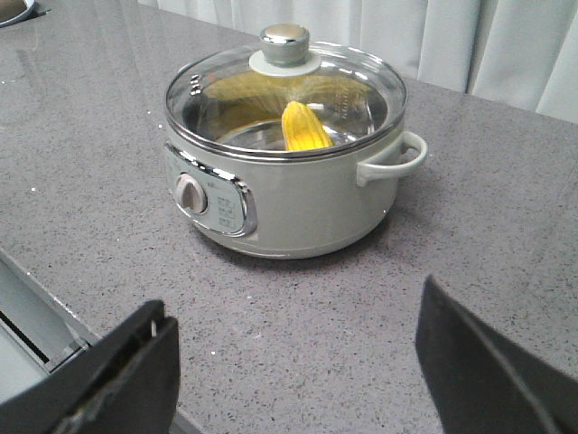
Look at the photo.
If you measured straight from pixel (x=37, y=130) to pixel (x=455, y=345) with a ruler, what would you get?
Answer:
around 71.0 cm
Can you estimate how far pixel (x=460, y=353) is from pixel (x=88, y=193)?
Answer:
around 53.4 cm
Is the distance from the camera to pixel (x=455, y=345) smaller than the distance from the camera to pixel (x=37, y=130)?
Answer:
yes
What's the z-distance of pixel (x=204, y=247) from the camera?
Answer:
around 47.4 cm
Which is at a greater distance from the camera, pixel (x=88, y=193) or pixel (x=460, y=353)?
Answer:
pixel (x=88, y=193)
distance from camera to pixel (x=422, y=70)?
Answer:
around 75.0 cm
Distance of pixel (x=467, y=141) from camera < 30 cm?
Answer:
no
